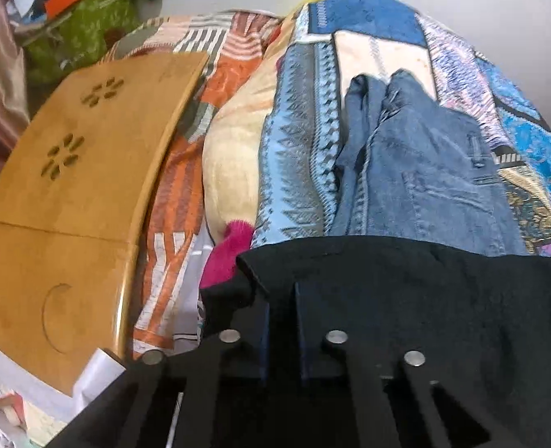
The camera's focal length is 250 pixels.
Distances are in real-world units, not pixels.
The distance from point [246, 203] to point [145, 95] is 0.257 m.
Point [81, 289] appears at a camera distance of 0.177 m.
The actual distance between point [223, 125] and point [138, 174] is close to 0.111 m.
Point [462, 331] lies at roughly 0.110 m from the camera.
